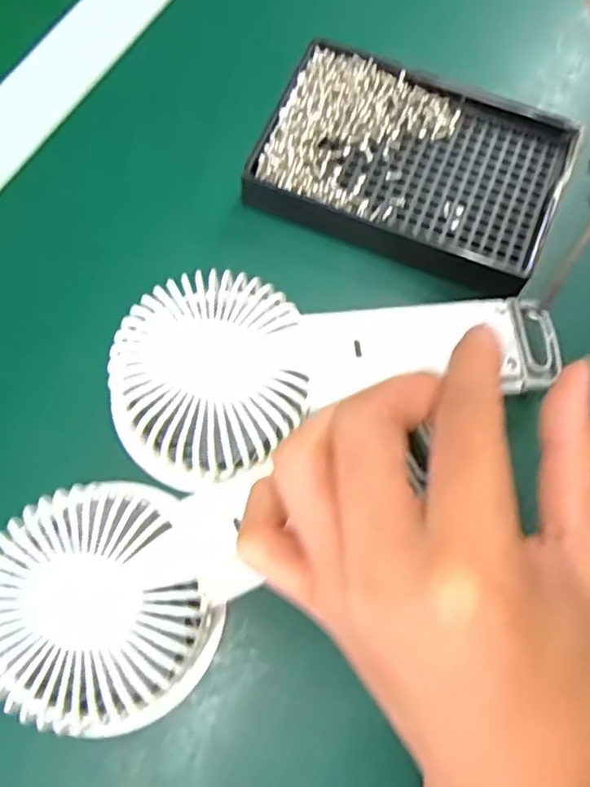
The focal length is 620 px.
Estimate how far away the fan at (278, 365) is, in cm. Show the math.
Opposite edges: (120, 442), (550, 316)
Real span ~ 18.3 cm
Apparent span = sqrt((550 - 120)**2 + (442 - 316)**2) = 448 px
Depth = focal length * real span / apparent span = 620 * 18.3 / 448 = 25.3 cm
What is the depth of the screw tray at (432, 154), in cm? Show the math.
Opposite edges: (271, 115), (552, 222)
Real span ~ 14.3 cm
Apparent span = sqrt((552 - 271)**2 + (222 - 115)**2) = 301 px
Depth = focal length * real span / apparent span = 620 * 14.3 / 301 = 29.5 cm
